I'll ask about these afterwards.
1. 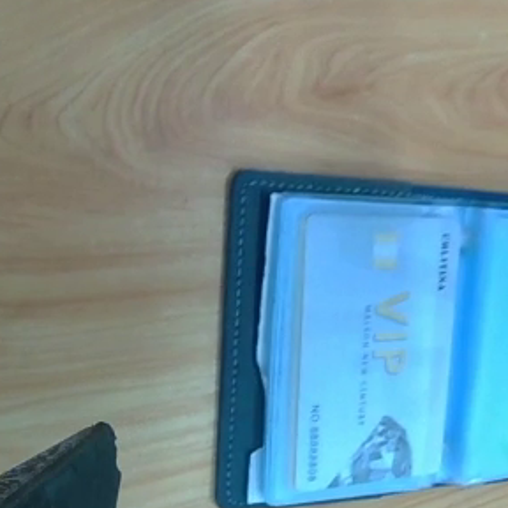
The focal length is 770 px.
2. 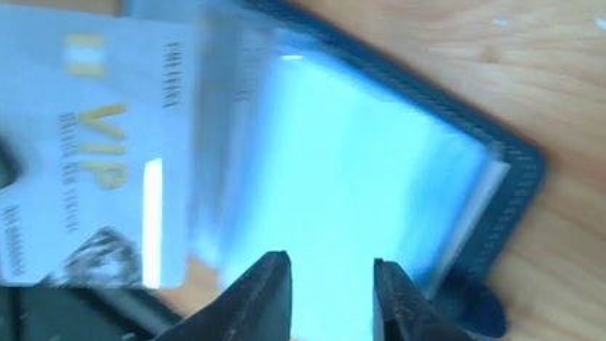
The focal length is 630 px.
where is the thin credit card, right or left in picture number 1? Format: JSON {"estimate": "right"}
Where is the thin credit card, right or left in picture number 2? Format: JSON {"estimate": "left"}
